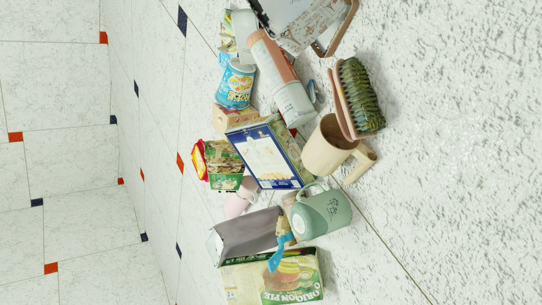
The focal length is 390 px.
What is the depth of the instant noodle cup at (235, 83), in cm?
101.0
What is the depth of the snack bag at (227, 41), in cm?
105.8
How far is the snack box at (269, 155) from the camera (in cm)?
90.5
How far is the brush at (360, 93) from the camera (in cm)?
67.6
